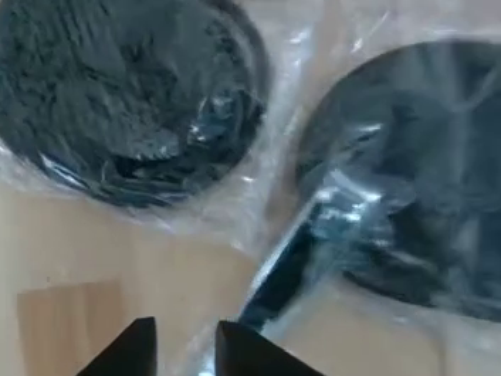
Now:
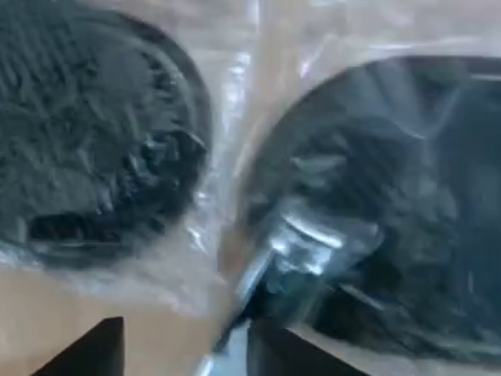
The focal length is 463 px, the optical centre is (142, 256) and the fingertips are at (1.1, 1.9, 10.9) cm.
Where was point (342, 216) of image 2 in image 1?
[380, 174]
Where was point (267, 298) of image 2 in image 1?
[311, 240]
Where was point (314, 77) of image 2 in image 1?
[366, 53]
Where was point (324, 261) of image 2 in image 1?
[361, 212]
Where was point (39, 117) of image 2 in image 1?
[115, 70]
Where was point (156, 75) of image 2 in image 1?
[225, 40]
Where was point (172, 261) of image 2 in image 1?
[226, 204]
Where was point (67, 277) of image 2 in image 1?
[131, 212]
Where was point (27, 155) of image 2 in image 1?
[102, 103]
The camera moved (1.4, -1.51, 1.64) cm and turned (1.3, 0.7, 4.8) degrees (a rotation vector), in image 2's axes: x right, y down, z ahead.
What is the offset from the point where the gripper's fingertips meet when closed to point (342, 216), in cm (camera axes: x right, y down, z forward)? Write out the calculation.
Same point in image 1: (380, 174)
Lens distortion: small
Without the rotation = (380, 174) rotated by (-1.3, -0.7, -4.8) degrees = (365, 166)
Disparity in y = 166 - 216 = -50 px
Pixels from centre = 166 - 256 = -90 px
Depth = (focal length · move down - pixels from centre · move ahead) / disparity = (463 · (-1.51) - (-90) · 1.64) / (-50) = (-699.13 - (-147.6)) / (-50) = -551.53 / (-50) = 11.0 cm
Right of the camera = (x - centre x) · depth / focal length = (342 - 142) · 11.0 / 463 = 4.8 cm
Down from the camera = (y - centre y) · depth / focal length = (216 - 256) · 11.0 / 463 = -1.0 cm
Offset = (right, down, depth) - fingertips = (4.8, -1.0, 11.0) - (1.1, 1.9, 10.9) = (3.7, -2.9, 0.1) cm
Is that point where the fingertips would close? no
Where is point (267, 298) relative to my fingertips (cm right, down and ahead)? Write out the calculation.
Same point in image 1: (311, 240)
Lens distortion: small
Without the rotation = (311, 240) rotated by (-1.3, -0.7, -4.8) degrees = (303, 237)
Disparity in y = 237 - 298 = -61 px
Pixels from centre = 237 - 256 = -19 px
Depth = (focal length · move down - pixels from centre · move ahead) / disparity = (463 · (-1.51) - (-19) · 1.64) / (-61) = (-699.13 - (-31.16)) / (-61) = -667.97 / (-61) = 11.0 cm
Right of the camera = (x - centre x) · depth / focal length = (267 - 142) · 11.0 / 463 = 3.0 cm
Down from the camera = (y - centre y) · depth / focal length = (298 - 256) · 11.0 / 463 = 1.0 cm
Offset = (right, down, depth) - fingertips = (3.0, 1.0, 11.0) - (1.1, 1.9, 10.9) = (1.9, -0.9, 0.1) cm
Is that point where the fingertips would close? yes
